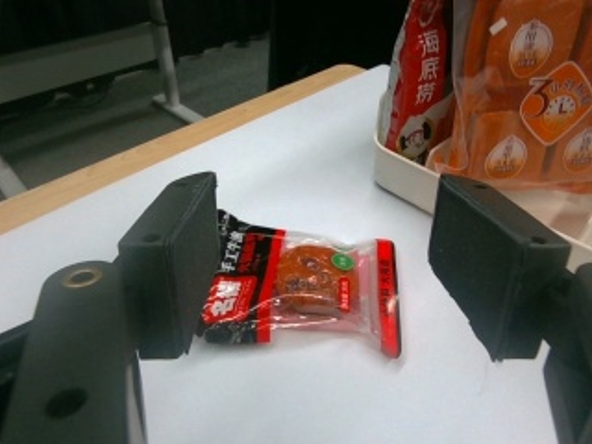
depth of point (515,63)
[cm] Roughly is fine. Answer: 29 cm
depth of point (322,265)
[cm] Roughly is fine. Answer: 29 cm
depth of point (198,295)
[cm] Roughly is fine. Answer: 9 cm
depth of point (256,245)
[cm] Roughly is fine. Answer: 32 cm
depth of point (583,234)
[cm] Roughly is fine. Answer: 34 cm
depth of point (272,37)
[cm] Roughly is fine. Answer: 148 cm
